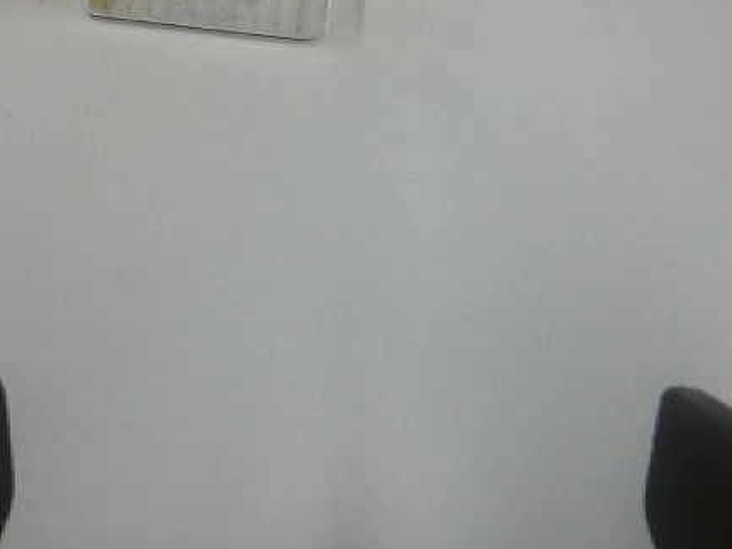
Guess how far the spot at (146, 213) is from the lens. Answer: 36.7 cm
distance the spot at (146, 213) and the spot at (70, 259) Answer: 3.7 cm
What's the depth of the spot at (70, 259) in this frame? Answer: 35.3 cm
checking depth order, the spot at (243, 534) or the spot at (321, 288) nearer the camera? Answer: the spot at (243, 534)
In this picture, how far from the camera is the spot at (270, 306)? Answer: 35.3 cm
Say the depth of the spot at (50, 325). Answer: 33.9 cm
